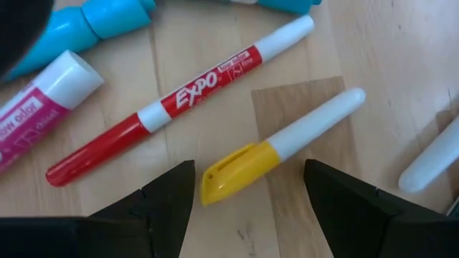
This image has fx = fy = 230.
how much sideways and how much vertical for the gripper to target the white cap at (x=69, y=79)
Shift 3.0 inches left and 1.7 inches up.
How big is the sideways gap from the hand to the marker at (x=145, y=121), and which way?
For the marker at (x=145, y=121): 1.8 inches left.
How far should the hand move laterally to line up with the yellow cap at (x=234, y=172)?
That's 0.3 inches left.
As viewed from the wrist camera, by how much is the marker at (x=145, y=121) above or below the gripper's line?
Offset is 1.0 inches up.
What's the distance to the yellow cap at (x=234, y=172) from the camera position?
About 3.9 inches.
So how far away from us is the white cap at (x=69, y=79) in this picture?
Depth: 3.6 inches.
